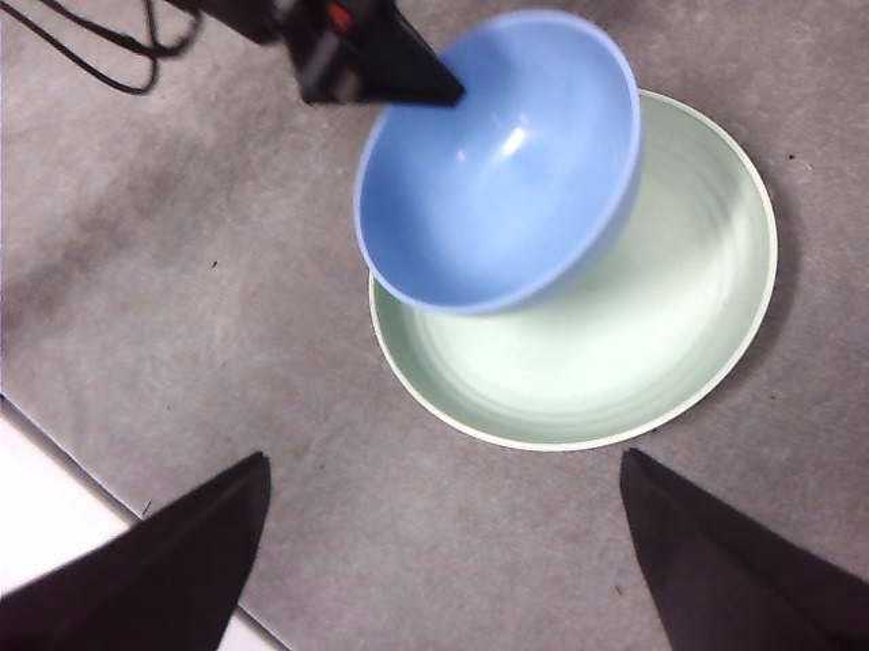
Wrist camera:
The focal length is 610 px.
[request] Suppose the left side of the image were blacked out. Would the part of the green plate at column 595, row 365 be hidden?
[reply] No.
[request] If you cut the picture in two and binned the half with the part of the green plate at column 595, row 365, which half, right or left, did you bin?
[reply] Right.
